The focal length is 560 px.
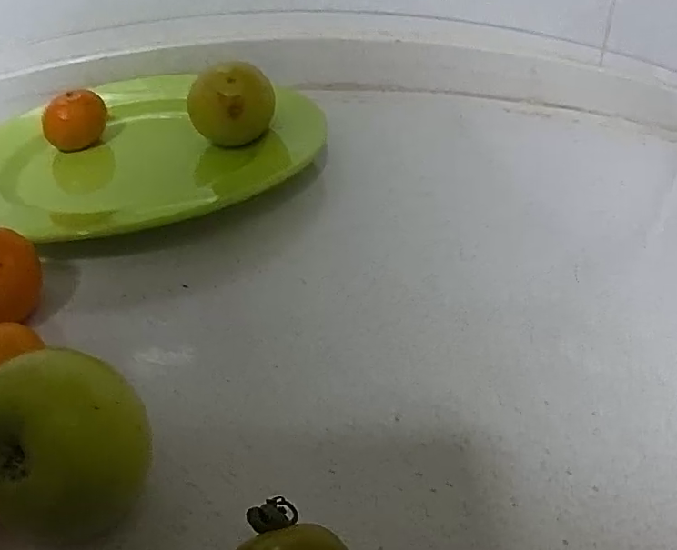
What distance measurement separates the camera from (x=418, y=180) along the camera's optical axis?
30.8 cm

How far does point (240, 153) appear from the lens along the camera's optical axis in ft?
0.992

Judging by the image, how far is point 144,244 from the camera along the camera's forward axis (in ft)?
0.795

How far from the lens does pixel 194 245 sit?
0.795ft

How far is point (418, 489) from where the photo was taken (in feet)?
0.500

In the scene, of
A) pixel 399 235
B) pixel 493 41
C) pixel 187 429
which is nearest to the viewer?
pixel 187 429

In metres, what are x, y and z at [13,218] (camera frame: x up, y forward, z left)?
(0.035, 0.236, 0.151)

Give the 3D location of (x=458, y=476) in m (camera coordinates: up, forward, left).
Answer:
(-0.058, 0.157, -0.037)

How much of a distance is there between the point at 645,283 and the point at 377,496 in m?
0.189

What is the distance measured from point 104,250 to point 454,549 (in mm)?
191

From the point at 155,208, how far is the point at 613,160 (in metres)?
0.325

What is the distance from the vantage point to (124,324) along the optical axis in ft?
0.658

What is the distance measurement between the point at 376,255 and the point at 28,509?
6.84 inches

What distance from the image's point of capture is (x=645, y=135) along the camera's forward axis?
45.6 cm

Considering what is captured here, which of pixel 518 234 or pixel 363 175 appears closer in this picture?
pixel 518 234

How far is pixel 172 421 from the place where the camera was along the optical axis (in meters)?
0.165
